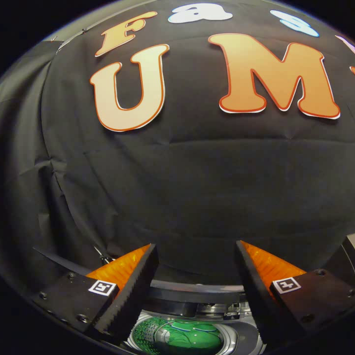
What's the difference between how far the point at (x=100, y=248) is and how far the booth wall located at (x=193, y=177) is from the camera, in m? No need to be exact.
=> 0.23 meters
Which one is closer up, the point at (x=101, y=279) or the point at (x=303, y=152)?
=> the point at (x=101, y=279)
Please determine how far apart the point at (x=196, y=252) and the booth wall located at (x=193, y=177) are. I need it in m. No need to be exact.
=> 0.38 meters
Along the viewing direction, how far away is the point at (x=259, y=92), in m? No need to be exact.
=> 0.33 meters
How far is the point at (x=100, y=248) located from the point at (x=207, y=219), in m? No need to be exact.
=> 0.64 meters
